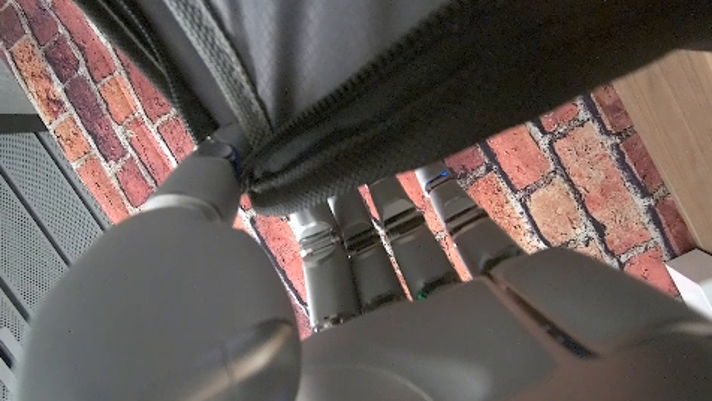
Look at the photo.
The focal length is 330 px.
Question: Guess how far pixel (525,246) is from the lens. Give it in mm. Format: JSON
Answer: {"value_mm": 515}

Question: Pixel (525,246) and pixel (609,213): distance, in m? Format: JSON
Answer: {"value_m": 0.121}

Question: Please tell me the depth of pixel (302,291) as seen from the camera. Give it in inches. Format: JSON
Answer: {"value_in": 24.2}

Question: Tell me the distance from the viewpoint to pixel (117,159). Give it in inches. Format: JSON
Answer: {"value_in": 26.0}

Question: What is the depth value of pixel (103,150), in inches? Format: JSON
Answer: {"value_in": 26.1}

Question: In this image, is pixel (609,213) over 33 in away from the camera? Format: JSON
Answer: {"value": false}

